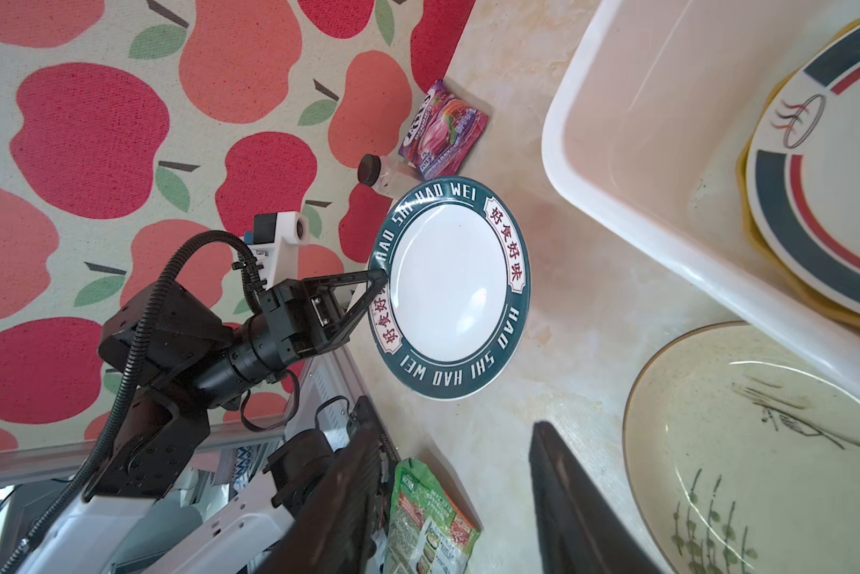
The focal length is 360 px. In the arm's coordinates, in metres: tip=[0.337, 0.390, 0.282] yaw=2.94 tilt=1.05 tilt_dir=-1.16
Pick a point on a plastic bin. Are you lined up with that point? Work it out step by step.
Plastic bin: at (721, 8)
Going straight down, the gripper lands at: (699, 402)
Offset right in the picture ≈ 0.074 m
Offset up in the picture ≈ 0.214 m
Picture right, in the arm's axes = (cos(yaw), sin(yaw)) = (cos(2.94), sin(2.94)) = (-0.980, 0.200)
Picture up, in the arm's axes = (-sin(yaw), cos(yaw)) = (-0.200, -0.980)
Move = offset right · picture right + offset up · picture up = 0.074 · (-0.980, 0.200) + 0.214 · (-0.200, -0.980) = (-0.115, -0.195) m
Goal = tip + move = (0.337, 0.390) + (-0.115, -0.195) = (0.222, 0.195) m
Length of the move = √((-0.115)² + (-0.195)²) = 0.226 m
Lined up (within 0.02 m)? 0.226 ≥ 0.02, so no
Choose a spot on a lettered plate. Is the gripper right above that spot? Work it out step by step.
Lettered plate: at (449, 310)
Going straight down, the gripper lands at: (699, 402)
Offset right in the picture ≈ -0.143 m
Offset up in the picture ≈ 0.065 m
Picture right, in the arm's axes = (cos(yaw), sin(yaw)) = (cos(2.94), sin(2.94)) = (-0.980, 0.200)
Picture up, in the arm's axes = (-sin(yaw), cos(yaw)) = (-0.200, -0.980)
Move = offset right · picture right + offset up · picture up = -0.143 · (-0.980, 0.200) + 0.065 · (-0.200, -0.980) = (0.127, -0.092) m
Goal = tip + move = (0.337, 0.390) + (0.127, -0.092) = (0.464, 0.298) m
Length of the move = √(0.127² + (-0.092)²) = 0.157 m
Lined up (within 0.02 m)? 0.157 ≥ 0.02, so no
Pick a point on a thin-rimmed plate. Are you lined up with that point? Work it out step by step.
Thin-rimmed plate: at (857, 142)
Going straight down, the gripper lands at: (699, 402)
Offset right in the picture ≈ 0.115 m
Offset up in the picture ≈ 0.143 m
Picture right, in the arm's axes = (cos(yaw), sin(yaw)) = (cos(2.94), sin(2.94)) = (-0.980, 0.200)
Picture up, in the arm's axes = (-sin(yaw), cos(yaw)) = (-0.200, -0.980)
Move = offset right · picture right + offset up · picture up = 0.115 · (-0.980, 0.200) + 0.143 · (-0.200, -0.980) = (-0.141, -0.117) m
Goal = tip + move = (0.337, 0.390) + (-0.141, -0.117) = (0.196, 0.273) m
Length of the move = √((-0.141)² + (-0.117)²) = 0.183 m
Lined up (within 0.02 m)? 0.183 ≥ 0.02, so no
